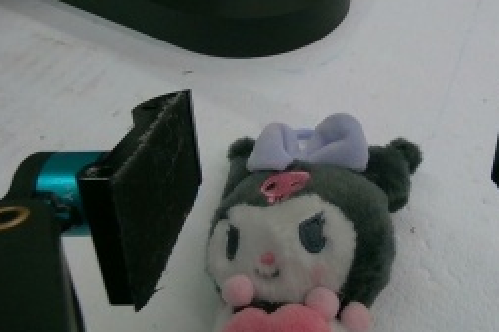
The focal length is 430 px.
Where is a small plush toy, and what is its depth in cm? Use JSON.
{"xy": [301, 234], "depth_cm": 13.5}
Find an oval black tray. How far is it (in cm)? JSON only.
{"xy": [246, 4], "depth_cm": 30.5}
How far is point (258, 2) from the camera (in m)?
0.307
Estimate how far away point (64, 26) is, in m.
0.283
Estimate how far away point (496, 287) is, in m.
0.179
